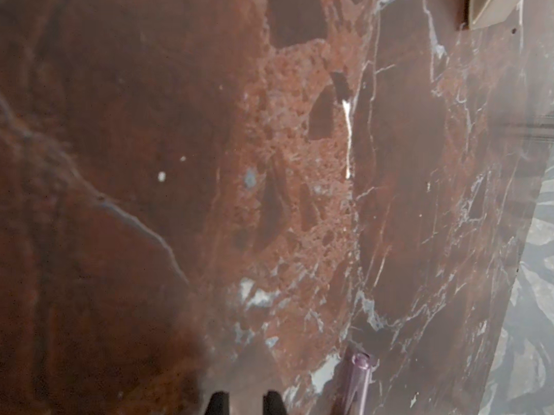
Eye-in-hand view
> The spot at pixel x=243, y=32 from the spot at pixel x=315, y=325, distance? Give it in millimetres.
Estimated: 99 mm.
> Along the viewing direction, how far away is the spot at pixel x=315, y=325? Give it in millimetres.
About 135 mm from the camera.
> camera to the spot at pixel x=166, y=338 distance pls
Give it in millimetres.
The spot at pixel x=166, y=338 sits about 81 mm away.
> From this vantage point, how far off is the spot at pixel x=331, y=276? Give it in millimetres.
The camera is 138 mm from the spot at pixel x=331, y=276.
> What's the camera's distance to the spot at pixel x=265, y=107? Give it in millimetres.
Roughly 94 mm from the viewpoint.
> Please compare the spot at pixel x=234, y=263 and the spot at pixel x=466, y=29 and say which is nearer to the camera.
The spot at pixel x=234, y=263, by the look of it.
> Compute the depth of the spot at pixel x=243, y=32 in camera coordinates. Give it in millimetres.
About 84 mm from the camera.
